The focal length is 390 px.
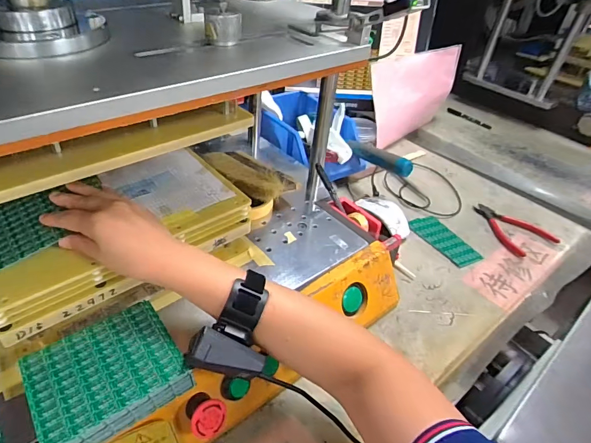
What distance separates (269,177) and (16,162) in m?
0.343

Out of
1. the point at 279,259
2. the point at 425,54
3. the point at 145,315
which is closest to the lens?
the point at 145,315

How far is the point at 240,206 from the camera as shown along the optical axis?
483 millimetres

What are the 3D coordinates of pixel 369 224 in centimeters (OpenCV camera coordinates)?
(11.4, 0.4, 62.8)

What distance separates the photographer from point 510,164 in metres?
0.996

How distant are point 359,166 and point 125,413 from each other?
0.636 metres

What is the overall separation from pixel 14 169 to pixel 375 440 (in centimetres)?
37.9

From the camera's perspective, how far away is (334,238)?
1.900ft

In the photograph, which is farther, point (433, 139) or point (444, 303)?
point (433, 139)

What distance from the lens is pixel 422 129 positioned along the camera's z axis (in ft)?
3.612

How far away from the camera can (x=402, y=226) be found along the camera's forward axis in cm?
70.1

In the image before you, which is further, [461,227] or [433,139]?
[433,139]

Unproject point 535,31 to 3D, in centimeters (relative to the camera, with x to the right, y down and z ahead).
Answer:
(96.2, -77.1, 165.9)

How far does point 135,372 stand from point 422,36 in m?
0.896

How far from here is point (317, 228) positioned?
0.594 meters

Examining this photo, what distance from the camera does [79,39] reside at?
1.223 feet

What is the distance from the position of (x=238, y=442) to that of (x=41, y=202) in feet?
1.123

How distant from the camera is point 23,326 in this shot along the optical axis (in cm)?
35.9

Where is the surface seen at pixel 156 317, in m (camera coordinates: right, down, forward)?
(-0.145, 0.100, 0.400)

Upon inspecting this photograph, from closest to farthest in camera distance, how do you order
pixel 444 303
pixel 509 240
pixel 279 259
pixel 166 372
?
pixel 166 372 → pixel 279 259 → pixel 444 303 → pixel 509 240

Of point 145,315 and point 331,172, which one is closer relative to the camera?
point 145,315

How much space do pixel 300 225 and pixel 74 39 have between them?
36.9 cm

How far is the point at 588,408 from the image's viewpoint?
2.162ft
